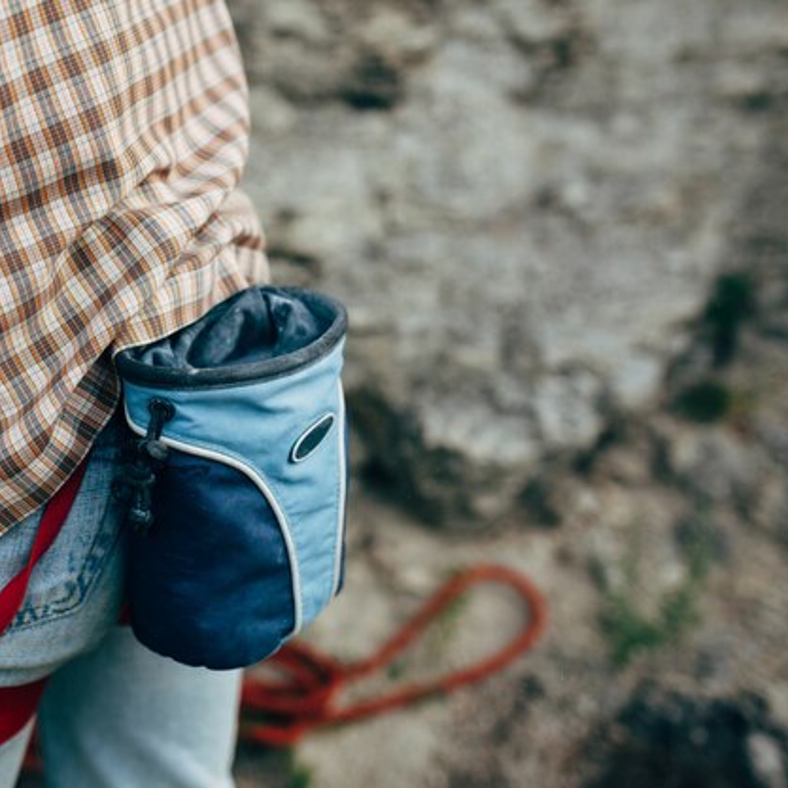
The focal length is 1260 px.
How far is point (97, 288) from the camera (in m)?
0.637
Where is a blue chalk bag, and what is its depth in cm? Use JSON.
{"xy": [237, 479], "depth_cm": 63.6}
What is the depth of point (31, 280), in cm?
62.2
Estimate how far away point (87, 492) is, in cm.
66.3
